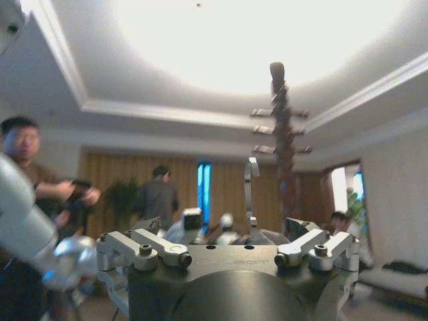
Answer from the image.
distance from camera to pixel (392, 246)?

Roughly 3.80 meters from the viewpoint.

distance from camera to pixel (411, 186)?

Roughly 3.59 meters from the viewpoint.

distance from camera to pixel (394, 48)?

Roughly 2.36 meters from the viewpoint.

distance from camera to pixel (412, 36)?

Roughly 2.22 meters from the viewpoint.

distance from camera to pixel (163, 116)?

Roughly 3.58 meters from the viewpoint.

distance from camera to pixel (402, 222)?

Roughly 3.68 meters from the viewpoint.

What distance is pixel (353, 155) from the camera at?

4.57 meters from the camera.

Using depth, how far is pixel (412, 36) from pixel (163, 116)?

Somewhere around 2.78 meters.

